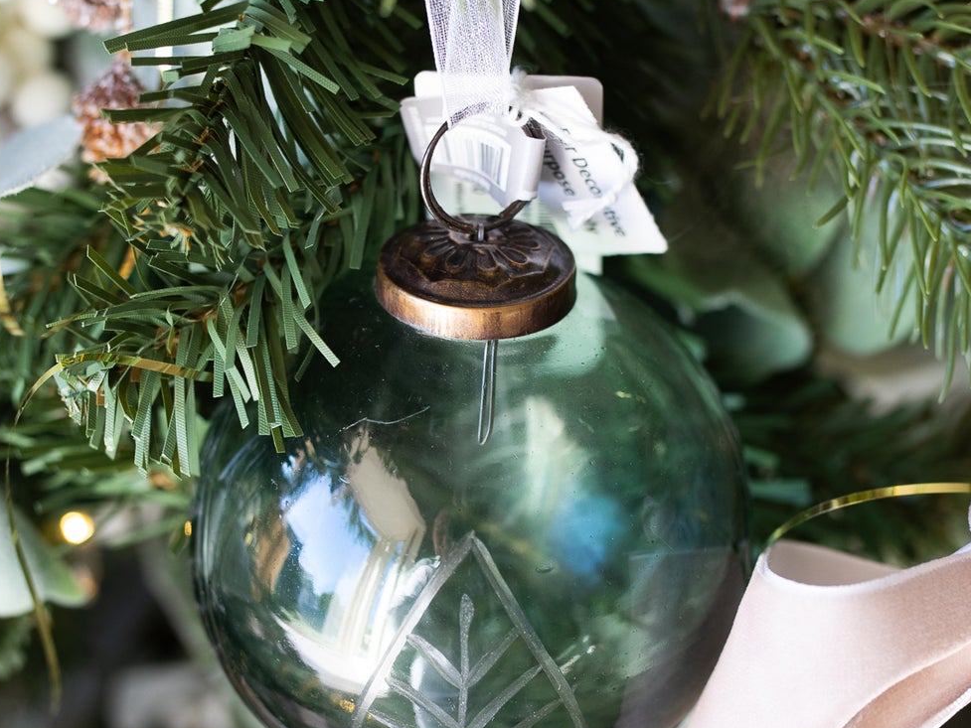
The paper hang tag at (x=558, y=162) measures two centimetres across.
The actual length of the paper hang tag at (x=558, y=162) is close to four centimetres.
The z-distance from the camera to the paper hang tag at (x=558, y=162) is twenty-five centimetres.
